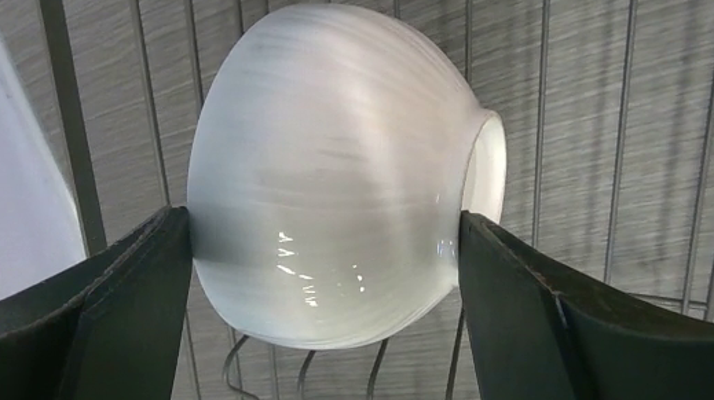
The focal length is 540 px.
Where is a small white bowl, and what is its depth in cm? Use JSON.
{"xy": [337, 172], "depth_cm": 13.3}
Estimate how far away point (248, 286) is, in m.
0.141
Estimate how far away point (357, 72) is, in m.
0.137
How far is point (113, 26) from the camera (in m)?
0.302
